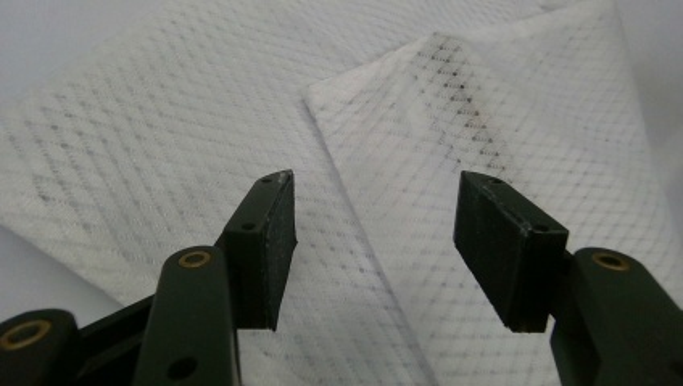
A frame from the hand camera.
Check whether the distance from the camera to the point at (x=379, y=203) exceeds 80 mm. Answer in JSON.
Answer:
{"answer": true}
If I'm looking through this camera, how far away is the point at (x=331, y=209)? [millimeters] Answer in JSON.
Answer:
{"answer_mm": 139}
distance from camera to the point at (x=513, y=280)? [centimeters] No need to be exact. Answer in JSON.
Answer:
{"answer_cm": 8}
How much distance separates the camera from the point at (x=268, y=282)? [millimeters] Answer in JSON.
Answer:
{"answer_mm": 76}
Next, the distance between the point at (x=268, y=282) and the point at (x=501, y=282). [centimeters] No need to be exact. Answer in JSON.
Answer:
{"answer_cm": 5}
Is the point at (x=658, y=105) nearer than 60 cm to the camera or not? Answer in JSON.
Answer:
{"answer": true}
